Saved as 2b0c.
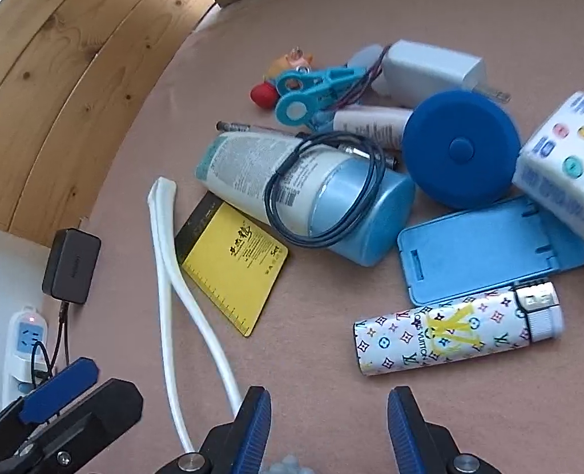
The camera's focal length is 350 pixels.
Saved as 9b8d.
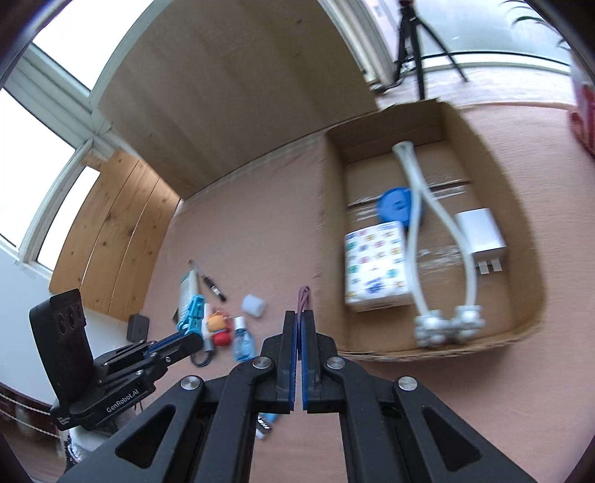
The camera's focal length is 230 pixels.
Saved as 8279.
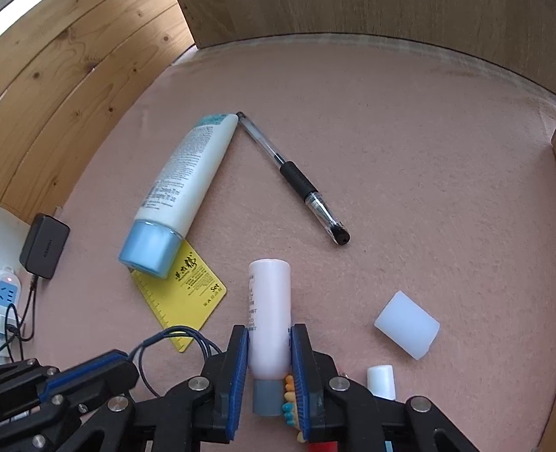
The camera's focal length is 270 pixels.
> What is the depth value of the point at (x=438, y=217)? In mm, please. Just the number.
137
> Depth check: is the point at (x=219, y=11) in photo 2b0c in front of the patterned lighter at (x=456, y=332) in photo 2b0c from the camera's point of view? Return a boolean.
false
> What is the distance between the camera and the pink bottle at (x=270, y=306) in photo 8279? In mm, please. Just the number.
110
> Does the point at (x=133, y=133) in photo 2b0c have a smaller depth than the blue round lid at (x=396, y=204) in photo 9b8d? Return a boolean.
false
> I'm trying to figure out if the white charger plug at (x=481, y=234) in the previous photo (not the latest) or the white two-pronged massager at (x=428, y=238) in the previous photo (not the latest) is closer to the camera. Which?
white charger plug
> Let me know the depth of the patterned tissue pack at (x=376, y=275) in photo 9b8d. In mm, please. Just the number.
177
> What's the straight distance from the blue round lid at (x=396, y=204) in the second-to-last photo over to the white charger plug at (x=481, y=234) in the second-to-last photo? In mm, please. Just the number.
94
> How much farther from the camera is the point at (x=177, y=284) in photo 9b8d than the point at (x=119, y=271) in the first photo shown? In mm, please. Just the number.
142
